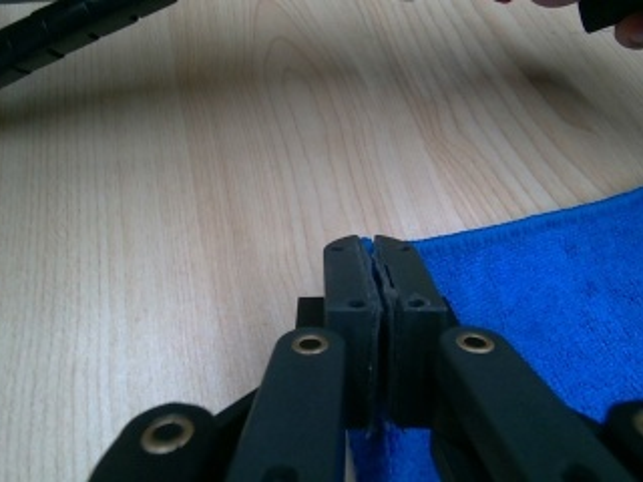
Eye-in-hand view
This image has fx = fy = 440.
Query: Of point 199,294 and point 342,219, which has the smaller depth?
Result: Point 199,294
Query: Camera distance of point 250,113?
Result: 6.8 inches
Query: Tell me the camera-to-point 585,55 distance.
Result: 8.8 inches
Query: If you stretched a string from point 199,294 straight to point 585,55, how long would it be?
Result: 9.0 inches
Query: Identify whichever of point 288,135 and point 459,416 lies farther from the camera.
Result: Point 288,135
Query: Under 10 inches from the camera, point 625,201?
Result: Yes
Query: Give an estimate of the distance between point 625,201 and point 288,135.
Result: 5.4 inches
